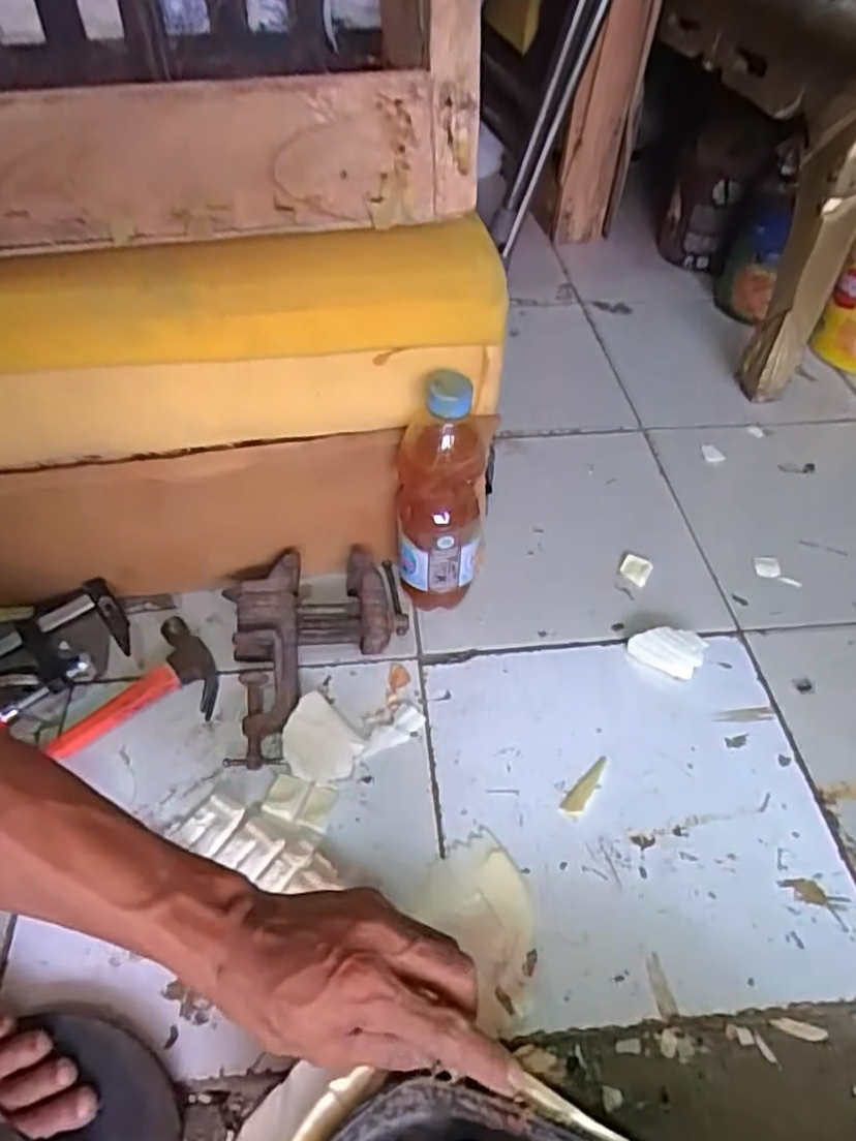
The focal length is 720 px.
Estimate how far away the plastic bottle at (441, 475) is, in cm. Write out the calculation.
Endpoints: (446, 370), (435, 608)
True span ≈ 20.1 cm
Apparent span = √((446 − 435)² + (608 − 370)²) = 238 px
Depth = focal length × true span ÷ apparent span = 720 × 20.1 ÷ 238 = 60.8 cm
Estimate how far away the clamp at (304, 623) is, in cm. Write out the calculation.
Endpoints: (231, 763), (401, 606)
True span ≈ 19.6 cm
Apparent span = √((401 − 231)² + (763 − 606)²) = 231 px
Depth = focal length × true span ÷ apparent span = 720 × 19.6 ÷ 231 = 61.1 cm
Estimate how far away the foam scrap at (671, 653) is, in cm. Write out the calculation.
Endpoints: (630, 637), (701, 665)
True span ≈ 6.7 cm
Apparent span = √((701 − 630)² + (665 − 637)²) = 76 px
Depth = focal length × true span ÷ apparent span = 720 × 6.7 ÷ 76 = 63.5 cm
